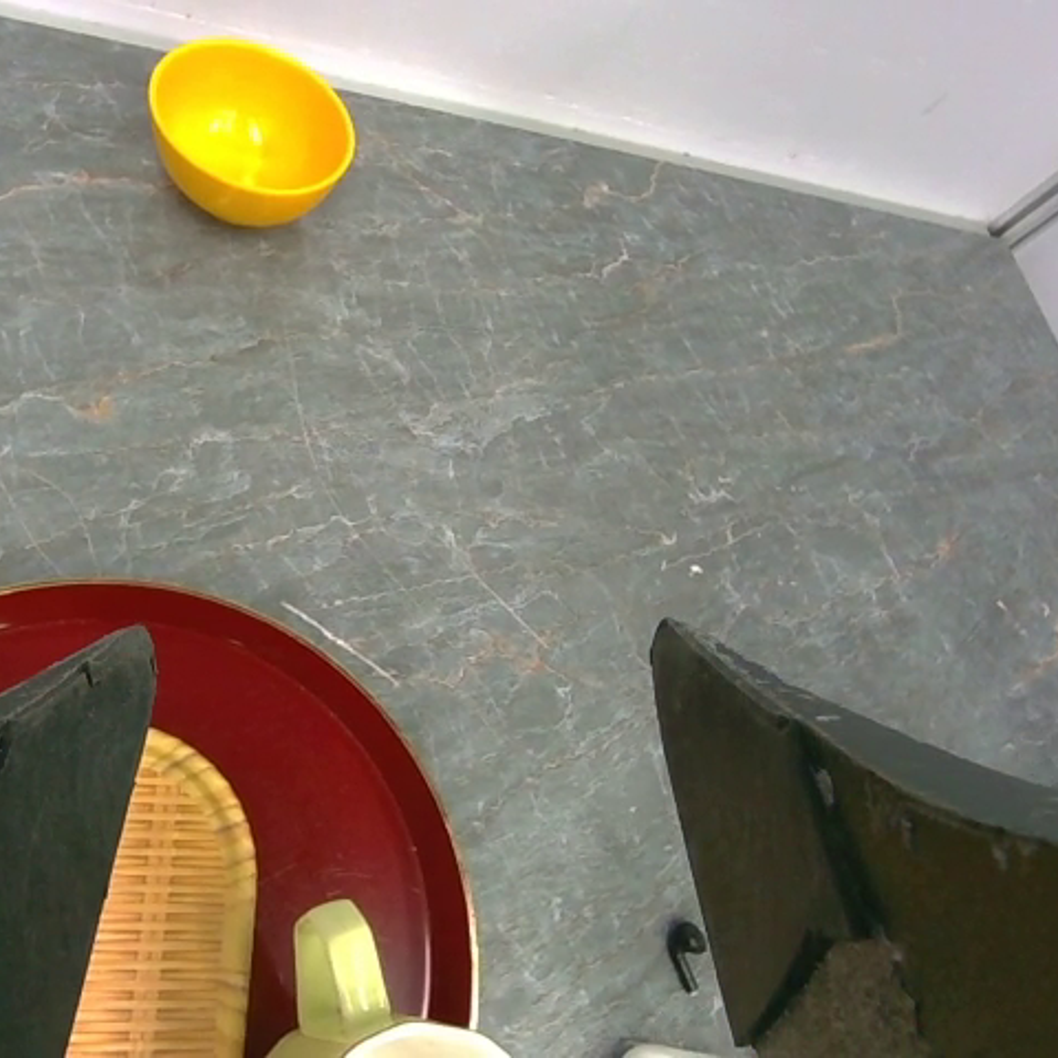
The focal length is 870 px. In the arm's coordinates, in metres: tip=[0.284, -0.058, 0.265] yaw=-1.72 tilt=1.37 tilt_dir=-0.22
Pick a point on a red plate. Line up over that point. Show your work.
Red plate: at (342, 810)
Where the gripper would land: (215, 831)
Gap right in the picture: about 0.058 m
Gap up in the picture: about 0.016 m
Picture right, in the arm's axes = (cos(yaw), sin(yaw)) = (cos(-1.72), sin(-1.72)) = (-0.149, -0.989)
Picture up, in the arm's axes = (-sin(yaw), cos(yaw)) = (0.989, -0.149)
Move = gap right * picture right + gap up * picture up = 0.058 * (-0.149, -0.989) + 0.016 * (0.989, -0.149) = (0.007, -0.060) m
Target = tip + move = (0.284, -0.058) + (0.007, -0.060) = (0.291, -0.118) m
Distance to move = sqrt(0.007^2 + (-0.060)^2) = 0.060 m
Lined up to begin with (within 0.02 m)? 0.060 >= 0.02, so no
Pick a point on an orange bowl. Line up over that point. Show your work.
Orange bowl: at (254, 133)
Where the gripper would land: (215, 831)
Gap right in the picture: about -0.018 m (measured parallel to the ground, though from here the point appears right of the landing spot)
Gap up in the picture: about 0.388 m
Picture right, in the arm's axes = (cos(yaw), sin(yaw)) = (cos(-1.72), sin(-1.72)) = (-0.149, -0.989)
Picture up, in the arm's axes = (-sin(yaw), cos(yaw)) = (0.989, -0.149)
Move = gap right * picture right + gap up * picture up = -0.018 * (-0.149, -0.989) + 0.388 * (0.989, -0.149) = (0.386, -0.040) m
Target = tip + move = (0.284, -0.058) + (0.386, -0.040) = (0.670, -0.098) m
Distance to move = sqrt(0.386^2 + (-0.040)^2) = 0.388 m
Lined up to begin with (within 0.02 m)? 0.388 >= 0.02, so no
